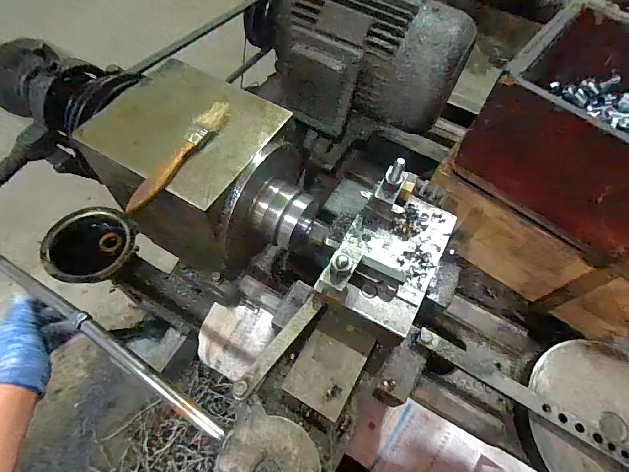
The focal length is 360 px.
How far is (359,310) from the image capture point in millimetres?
393

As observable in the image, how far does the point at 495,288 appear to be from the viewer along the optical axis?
24.52 inches

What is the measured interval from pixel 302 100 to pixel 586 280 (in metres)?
0.50

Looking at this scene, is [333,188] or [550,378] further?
[333,188]

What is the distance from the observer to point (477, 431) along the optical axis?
422 millimetres

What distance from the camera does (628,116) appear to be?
0.47 meters

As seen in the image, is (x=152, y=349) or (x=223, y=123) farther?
(x=152, y=349)

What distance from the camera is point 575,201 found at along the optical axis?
0.46 metres

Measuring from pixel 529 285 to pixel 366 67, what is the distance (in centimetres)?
43.1

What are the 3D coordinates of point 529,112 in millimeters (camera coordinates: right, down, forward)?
(248, -142, 418)

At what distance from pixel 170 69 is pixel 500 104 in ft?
1.28

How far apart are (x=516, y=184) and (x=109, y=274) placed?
621 millimetres

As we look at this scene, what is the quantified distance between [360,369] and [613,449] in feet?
0.90

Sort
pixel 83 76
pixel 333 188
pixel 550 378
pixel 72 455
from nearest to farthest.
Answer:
pixel 550 378, pixel 83 76, pixel 333 188, pixel 72 455

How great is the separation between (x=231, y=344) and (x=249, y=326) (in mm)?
46

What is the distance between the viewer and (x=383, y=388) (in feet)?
1.34

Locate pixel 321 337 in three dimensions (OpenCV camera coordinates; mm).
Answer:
(8, 116, 417)

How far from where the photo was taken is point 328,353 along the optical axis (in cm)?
40.8

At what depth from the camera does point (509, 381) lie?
15.93 inches

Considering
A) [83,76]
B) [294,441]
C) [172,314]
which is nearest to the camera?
[294,441]

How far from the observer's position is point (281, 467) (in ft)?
1.12

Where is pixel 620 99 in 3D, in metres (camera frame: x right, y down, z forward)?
(0.433, -0.194, 0.514)

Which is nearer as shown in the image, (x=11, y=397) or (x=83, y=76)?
(x=11, y=397)
